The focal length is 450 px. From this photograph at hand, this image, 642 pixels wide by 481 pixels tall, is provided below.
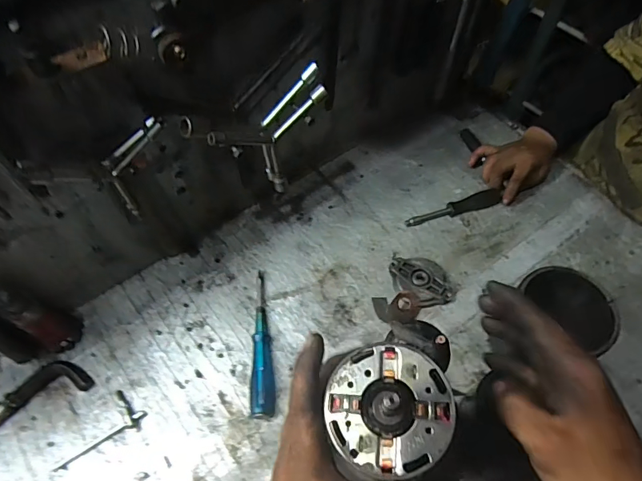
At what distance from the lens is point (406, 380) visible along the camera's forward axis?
0.876ft

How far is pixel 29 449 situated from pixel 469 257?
2.015 feet

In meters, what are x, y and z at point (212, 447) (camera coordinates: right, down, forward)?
(-0.127, 0.244, 0.533)

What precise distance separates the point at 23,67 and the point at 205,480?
446 millimetres

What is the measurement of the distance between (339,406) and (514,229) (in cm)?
51.4

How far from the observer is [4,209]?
44.8 cm

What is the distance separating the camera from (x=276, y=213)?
0.71 meters

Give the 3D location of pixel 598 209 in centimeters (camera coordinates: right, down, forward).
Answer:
(43.2, -4.9, 69.5)

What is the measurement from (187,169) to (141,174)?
0.06 m

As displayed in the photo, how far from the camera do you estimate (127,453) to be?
53.3 centimetres

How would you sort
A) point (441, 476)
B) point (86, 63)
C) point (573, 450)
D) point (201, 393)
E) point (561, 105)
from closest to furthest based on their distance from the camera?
point (573, 450), point (86, 63), point (441, 476), point (201, 393), point (561, 105)

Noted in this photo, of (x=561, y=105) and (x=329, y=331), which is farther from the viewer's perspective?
(x=561, y=105)

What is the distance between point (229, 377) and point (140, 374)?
114 millimetres

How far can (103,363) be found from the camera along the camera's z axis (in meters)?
0.59

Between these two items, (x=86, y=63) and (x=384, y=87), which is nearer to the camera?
(x=86, y=63)

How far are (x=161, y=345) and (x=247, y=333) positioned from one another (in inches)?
4.49

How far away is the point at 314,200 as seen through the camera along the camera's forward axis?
28.29 inches

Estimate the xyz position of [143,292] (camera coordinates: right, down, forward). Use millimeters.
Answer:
(-251, 74, 645)

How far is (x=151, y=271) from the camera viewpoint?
2.176 feet

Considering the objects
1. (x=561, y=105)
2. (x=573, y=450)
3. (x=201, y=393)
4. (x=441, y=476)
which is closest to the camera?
(x=573, y=450)

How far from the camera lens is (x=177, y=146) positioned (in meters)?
0.54

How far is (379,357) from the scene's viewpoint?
27.5cm

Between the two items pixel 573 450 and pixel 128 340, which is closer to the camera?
pixel 573 450
